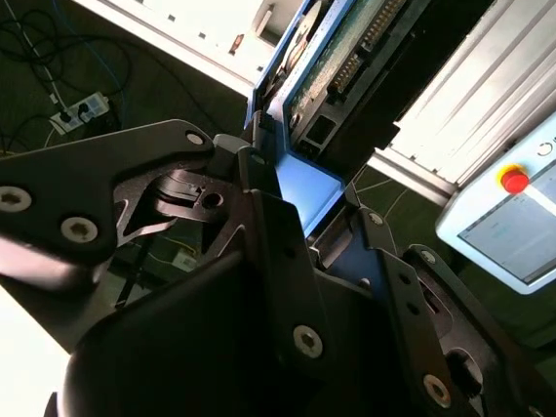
<question>Measure the width of the red button @ (x=515, y=182) from the image.</question>
<answer>Approx. 28 mm.</answer>
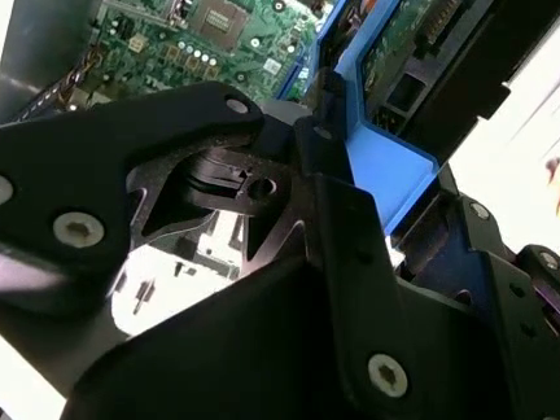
<question>Measure the width of the processor chip @ (x=218, y=20) from the image.</question>
<answer>Approx. 40 mm.</answer>
